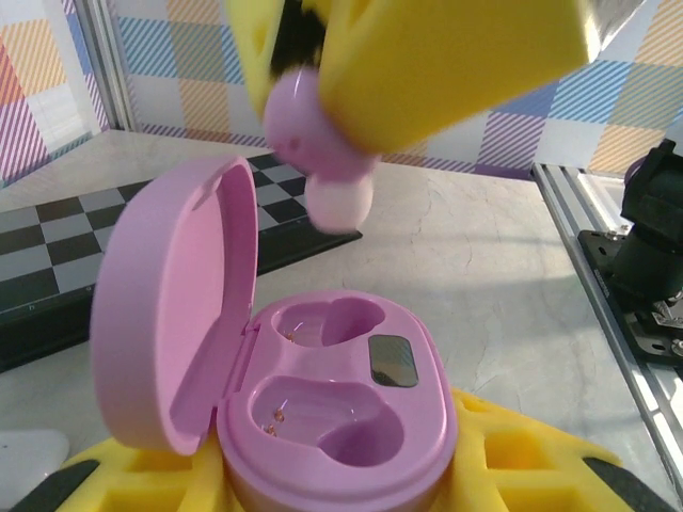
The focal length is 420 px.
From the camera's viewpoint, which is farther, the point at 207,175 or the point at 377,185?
the point at 377,185

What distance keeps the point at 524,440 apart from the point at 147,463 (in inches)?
2.30

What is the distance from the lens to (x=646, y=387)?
1.095 ft

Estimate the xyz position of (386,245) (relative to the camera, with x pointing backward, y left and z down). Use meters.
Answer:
(-0.477, -0.058, -0.013)

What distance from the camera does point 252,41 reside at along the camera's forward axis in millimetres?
70

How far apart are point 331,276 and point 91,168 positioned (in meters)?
0.41

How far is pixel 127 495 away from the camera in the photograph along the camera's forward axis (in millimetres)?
55

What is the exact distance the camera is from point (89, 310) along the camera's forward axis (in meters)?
0.34

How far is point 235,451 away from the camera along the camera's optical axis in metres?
0.06

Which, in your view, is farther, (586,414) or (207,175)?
(586,414)

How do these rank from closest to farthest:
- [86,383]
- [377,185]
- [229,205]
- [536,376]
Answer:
[229,205], [86,383], [536,376], [377,185]

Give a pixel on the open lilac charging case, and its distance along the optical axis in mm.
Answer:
[425, 421], 64 mm

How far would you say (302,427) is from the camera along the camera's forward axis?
0.07 m

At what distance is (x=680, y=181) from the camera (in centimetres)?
33.6

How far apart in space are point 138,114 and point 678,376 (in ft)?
2.84

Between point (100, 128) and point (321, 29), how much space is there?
0.82 metres

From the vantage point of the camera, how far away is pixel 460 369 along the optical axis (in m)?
0.34

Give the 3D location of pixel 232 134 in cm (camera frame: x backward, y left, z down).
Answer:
(-76.6, 18.9, -22.4)
